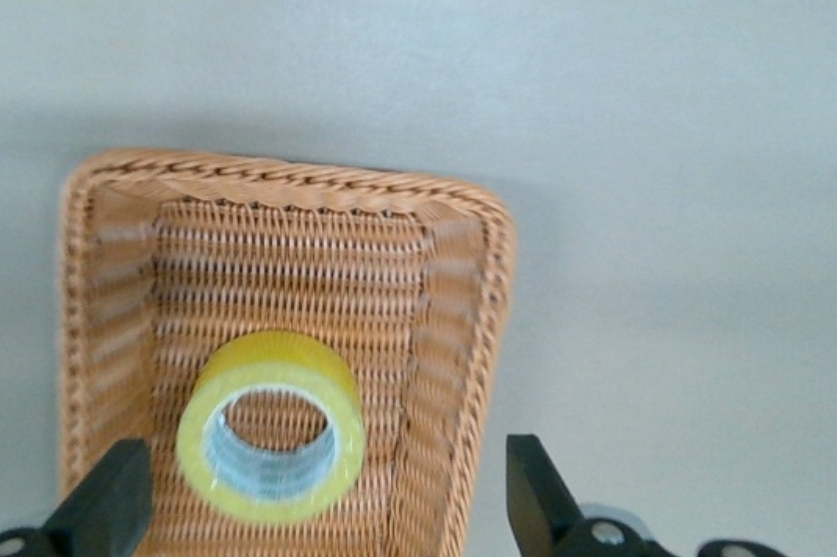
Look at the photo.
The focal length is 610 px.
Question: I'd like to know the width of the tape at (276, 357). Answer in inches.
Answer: about 4.3 in

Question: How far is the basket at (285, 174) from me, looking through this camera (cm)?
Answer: about 31.8 cm

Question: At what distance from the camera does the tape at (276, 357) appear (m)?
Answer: about 0.363 m

